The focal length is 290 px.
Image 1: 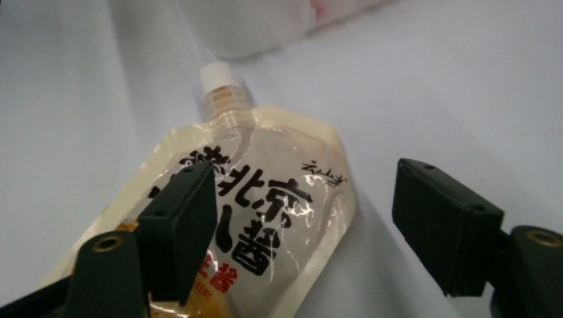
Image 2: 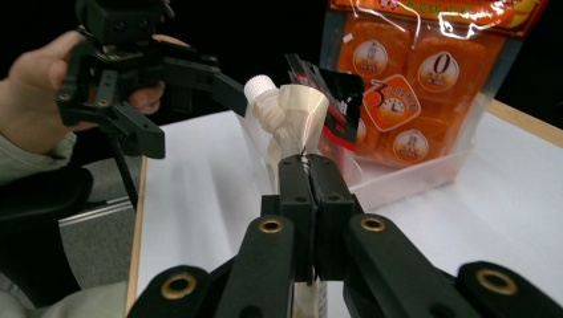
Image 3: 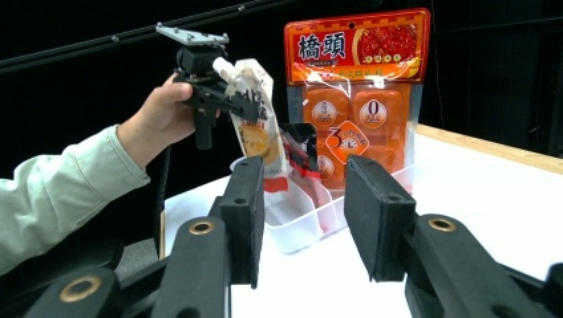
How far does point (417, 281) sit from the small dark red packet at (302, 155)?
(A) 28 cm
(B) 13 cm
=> (A)
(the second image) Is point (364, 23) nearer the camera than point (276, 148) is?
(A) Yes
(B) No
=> (B)
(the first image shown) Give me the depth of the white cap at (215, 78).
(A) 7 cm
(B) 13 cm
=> (B)
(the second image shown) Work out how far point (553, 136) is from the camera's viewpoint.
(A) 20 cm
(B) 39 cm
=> (B)
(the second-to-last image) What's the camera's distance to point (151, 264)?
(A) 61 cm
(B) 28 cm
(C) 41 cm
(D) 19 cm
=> (B)
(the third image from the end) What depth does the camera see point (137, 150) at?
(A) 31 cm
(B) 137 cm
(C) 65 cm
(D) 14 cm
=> (D)
